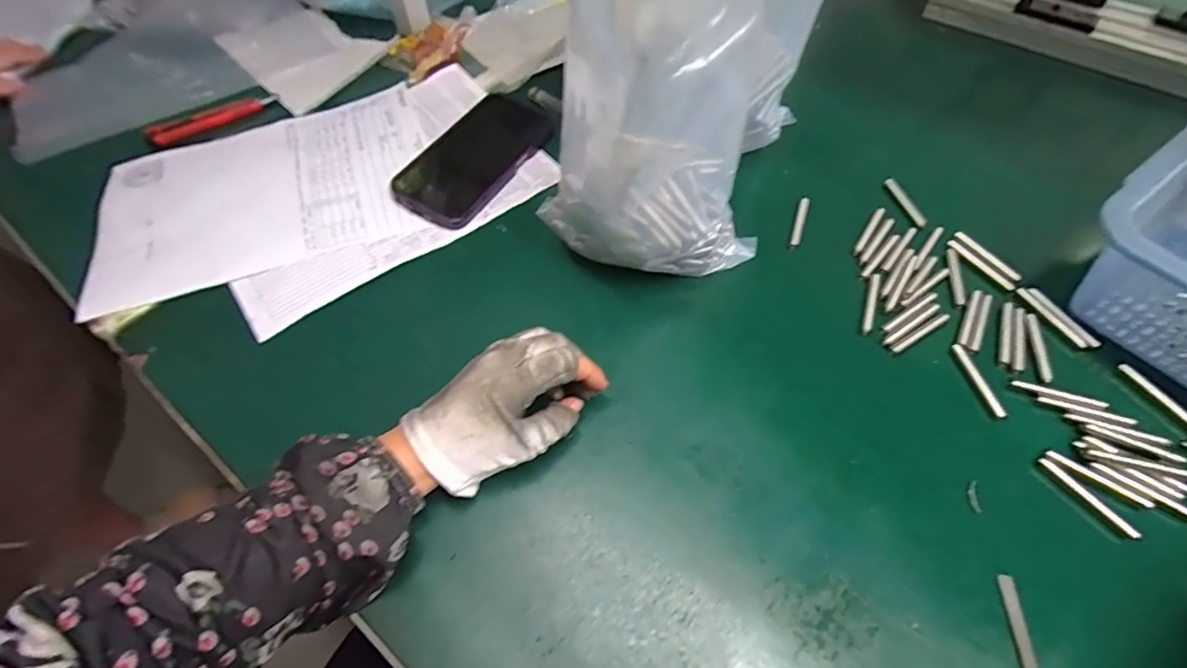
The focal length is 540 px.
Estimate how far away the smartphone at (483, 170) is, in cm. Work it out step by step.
Opposite edges: (417, 215), (528, 105)
True span parallel to the image plane ~ 14.4 cm
Span in the image = sqrt((528 - 417)**2 + (215 - 105)**2) = 156 px
Distance = focal length * true span / span in the image = 540 * 14.4 / 156 = 49.8 cm
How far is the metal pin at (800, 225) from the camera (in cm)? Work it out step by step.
Opposite edges: (805, 197), (792, 248)
True span parallel to the image plane ~ 4.5 cm
Span in the image = sqrt((805 - 792)**2 + (248 - 197)**2) = 53 px
Distance = focal length * true span / span in the image = 540 * 4.5 / 53 = 45.8 cm
